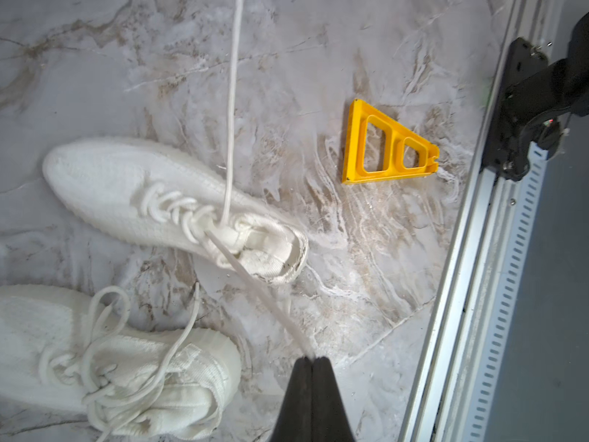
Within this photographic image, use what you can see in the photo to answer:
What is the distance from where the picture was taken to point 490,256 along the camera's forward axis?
13.38 inches

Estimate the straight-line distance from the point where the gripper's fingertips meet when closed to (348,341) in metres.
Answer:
0.225

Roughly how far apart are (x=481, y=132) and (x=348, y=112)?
0.212 meters

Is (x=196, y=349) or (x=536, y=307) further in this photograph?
(x=536, y=307)

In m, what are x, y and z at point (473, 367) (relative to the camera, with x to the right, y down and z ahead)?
(0.251, 0.192, 0.322)

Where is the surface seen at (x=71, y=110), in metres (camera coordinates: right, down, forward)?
(-0.214, -0.099, 0.259)

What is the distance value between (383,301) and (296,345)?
120mm

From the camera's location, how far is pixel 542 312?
1.155 feet

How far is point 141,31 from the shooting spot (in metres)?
0.276

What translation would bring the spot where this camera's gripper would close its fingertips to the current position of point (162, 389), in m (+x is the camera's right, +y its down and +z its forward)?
(-0.113, 0.073, 0.110)

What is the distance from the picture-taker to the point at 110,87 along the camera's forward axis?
267mm

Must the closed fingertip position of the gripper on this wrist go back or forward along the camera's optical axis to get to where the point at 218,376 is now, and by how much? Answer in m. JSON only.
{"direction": "forward", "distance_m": 0.132}

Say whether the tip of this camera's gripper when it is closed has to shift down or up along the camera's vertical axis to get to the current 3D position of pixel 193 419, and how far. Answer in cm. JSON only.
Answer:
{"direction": "down", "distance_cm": 9.8}

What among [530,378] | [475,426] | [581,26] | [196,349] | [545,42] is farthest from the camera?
[545,42]

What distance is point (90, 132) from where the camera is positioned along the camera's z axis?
0.260 meters

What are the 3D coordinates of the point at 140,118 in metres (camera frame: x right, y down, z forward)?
(-0.157, -0.098, 0.270)

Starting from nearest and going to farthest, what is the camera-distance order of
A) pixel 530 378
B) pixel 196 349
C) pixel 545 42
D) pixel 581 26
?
1. pixel 196 349
2. pixel 581 26
3. pixel 530 378
4. pixel 545 42

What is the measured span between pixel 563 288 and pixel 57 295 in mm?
657

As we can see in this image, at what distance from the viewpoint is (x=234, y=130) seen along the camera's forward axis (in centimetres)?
28.7

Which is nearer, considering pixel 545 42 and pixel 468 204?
pixel 468 204

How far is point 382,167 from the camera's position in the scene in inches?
12.47

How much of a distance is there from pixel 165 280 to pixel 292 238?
141mm

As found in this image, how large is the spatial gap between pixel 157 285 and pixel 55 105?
0.187 metres

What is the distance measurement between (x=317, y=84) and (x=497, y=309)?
1.267 ft

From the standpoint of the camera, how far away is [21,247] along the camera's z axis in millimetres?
244

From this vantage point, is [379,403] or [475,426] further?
[475,426]

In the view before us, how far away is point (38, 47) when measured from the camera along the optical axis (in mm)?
258
